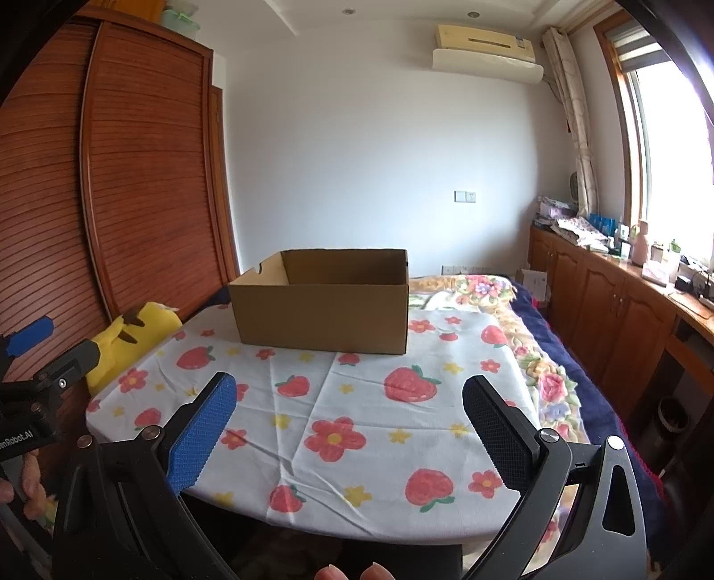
How far is it from the yellow plush toy located at [130, 330] over to the spot located at [552, 387]? A rough figure will do.
Answer:
125 cm
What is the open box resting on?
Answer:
The open box is on a white cloth printed with strawberries and flowers.
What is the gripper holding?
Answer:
The gripper isn't holding anything.
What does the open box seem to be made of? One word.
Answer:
Cardboard
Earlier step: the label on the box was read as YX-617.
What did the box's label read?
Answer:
The box's label read YX-617.
Depth-wise, how much farther is the yellow plush toy located at [130, 330] than the open brown cardboard box located at [324, 307]? A rough figure will do.
Answer:
19 cm
